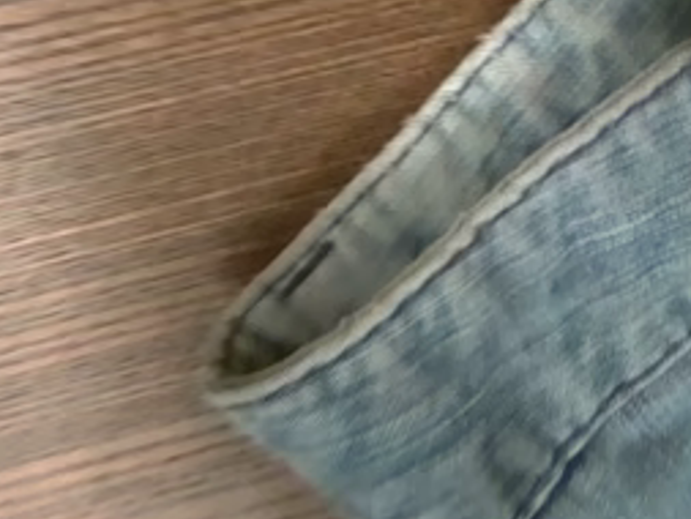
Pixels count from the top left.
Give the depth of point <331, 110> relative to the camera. 135 millimetres.
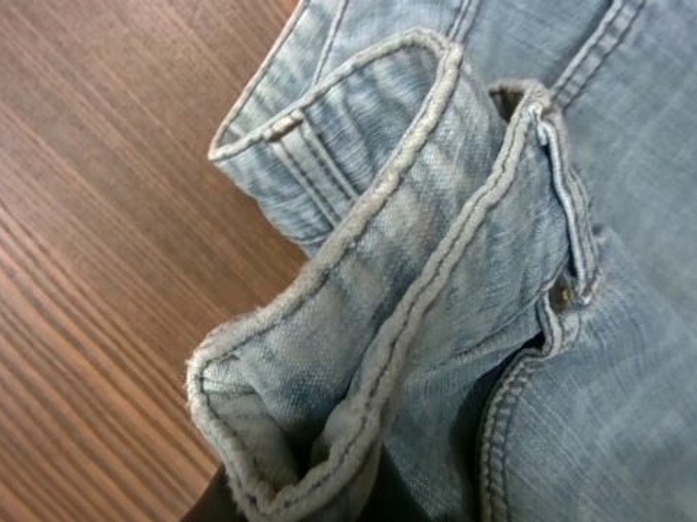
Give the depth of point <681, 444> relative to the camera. 227 millimetres.
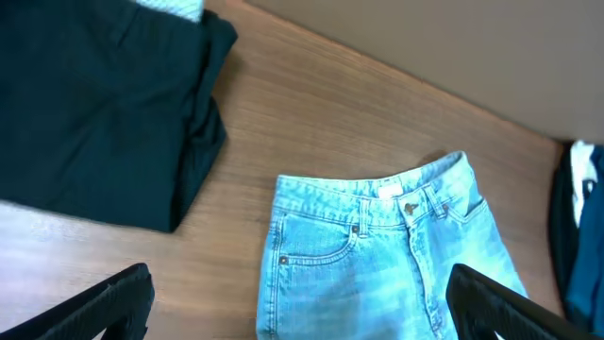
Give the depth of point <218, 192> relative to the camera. 340 millimetres.
